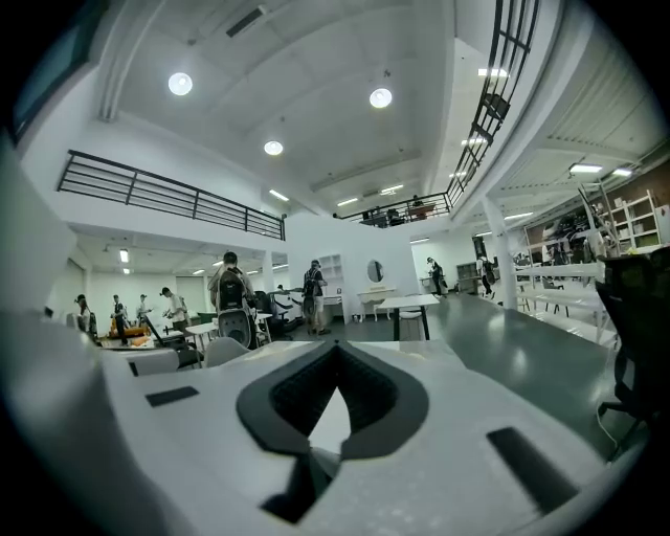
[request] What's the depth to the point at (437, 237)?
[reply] Approximately 19.4 feet.
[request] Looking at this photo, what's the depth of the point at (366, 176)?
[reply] Approximately 24.2 feet.
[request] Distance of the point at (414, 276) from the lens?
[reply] Approximately 13.0 feet.
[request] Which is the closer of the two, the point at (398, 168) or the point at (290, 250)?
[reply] The point at (290, 250).
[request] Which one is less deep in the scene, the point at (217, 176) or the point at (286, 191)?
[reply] The point at (217, 176).
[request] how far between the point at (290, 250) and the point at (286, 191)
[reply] Approximately 9.6 feet.
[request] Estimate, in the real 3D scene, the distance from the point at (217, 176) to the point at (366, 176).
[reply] Approximately 21.4 feet.
